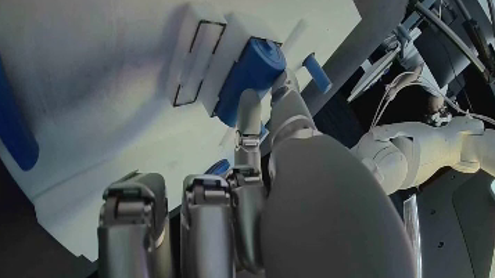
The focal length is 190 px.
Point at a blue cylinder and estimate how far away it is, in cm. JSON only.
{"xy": [261, 61], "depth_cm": 11.6}
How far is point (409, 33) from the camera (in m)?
0.918
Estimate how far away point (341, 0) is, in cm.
17.9
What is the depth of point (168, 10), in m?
0.075
